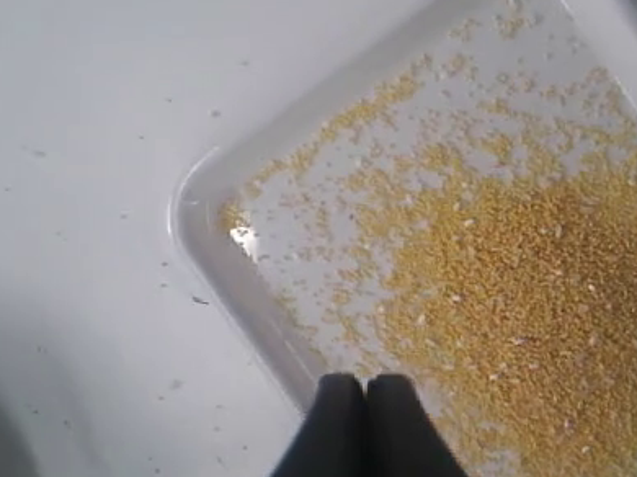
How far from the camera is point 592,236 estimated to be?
303 mm

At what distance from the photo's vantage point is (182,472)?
0.352 metres

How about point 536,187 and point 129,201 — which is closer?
point 536,187

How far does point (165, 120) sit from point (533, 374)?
0.586 feet

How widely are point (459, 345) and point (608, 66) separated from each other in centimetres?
12.1

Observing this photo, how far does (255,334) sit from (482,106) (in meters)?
0.129

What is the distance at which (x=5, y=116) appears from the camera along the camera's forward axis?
340 millimetres

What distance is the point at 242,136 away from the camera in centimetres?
31.6

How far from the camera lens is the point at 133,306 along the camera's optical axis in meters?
0.344

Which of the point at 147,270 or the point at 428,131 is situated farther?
the point at 147,270

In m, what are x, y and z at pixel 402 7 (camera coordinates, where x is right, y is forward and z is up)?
(0.031, 0.297, 0.086)

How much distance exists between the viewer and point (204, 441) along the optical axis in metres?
0.348

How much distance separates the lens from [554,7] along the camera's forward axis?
29.4cm

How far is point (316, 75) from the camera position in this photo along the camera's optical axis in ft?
1.013

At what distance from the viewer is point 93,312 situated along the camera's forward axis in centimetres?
34.8

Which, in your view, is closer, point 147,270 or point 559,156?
point 559,156

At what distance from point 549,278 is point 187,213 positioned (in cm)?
14.6

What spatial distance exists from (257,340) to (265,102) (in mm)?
97

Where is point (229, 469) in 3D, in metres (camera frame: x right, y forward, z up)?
(-0.038, 0.349, -0.099)

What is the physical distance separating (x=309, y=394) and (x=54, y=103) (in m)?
0.159

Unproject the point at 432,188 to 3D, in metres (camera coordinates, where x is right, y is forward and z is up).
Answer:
(0.044, 0.312, 0.019)
